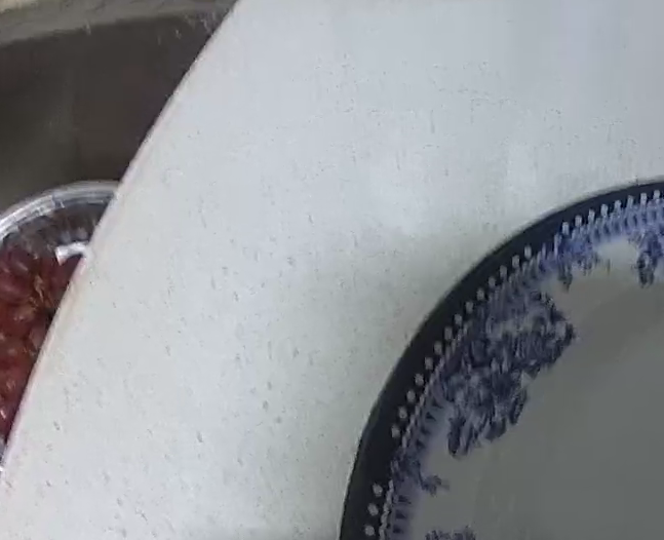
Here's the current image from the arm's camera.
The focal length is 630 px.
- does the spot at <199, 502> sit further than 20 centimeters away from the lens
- No
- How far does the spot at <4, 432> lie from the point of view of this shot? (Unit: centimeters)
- 32.0 centimeters
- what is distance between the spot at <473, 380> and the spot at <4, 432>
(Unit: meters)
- 0.302 meters
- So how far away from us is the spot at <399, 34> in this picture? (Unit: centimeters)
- 23.5 centimeters
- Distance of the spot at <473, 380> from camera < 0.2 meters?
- Yes
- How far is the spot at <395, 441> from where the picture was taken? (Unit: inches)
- 4.4 inches
